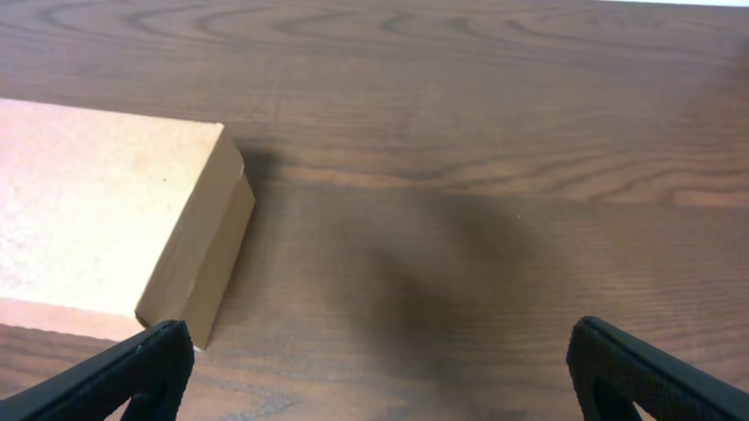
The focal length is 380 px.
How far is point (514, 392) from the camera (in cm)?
26.8
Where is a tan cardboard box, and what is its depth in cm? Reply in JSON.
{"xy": [95, 200], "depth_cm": 22.0}
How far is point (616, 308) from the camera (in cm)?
30.2
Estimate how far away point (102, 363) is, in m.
0.067
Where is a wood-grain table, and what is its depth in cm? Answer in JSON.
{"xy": [492, 176], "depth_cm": 36.9}
